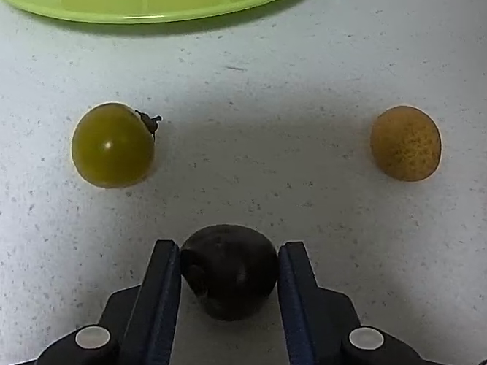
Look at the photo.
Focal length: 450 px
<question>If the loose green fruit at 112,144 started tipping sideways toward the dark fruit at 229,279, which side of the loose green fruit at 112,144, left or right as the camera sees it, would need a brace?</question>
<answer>Right</answer>
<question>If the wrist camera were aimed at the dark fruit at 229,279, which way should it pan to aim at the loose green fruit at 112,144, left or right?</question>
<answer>Left</answer>
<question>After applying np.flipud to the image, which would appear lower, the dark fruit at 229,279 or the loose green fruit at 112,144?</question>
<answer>The loose green fruit</answer>
